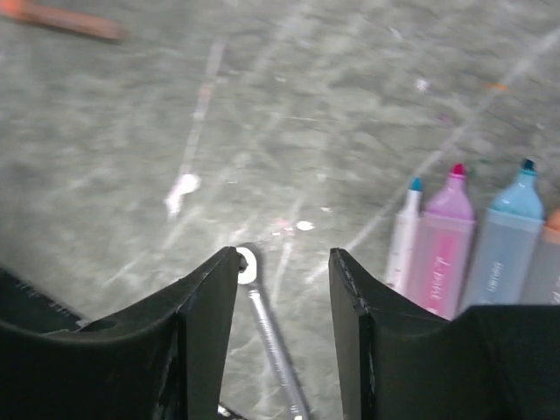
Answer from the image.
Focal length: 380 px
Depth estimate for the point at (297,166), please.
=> 0.21 m.
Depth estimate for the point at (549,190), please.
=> 0.17 m.
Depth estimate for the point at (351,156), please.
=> 0.20 m.
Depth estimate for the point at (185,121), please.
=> 0.23 m.
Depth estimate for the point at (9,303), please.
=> 0.31 m.
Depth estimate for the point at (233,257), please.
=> 0.13 m.
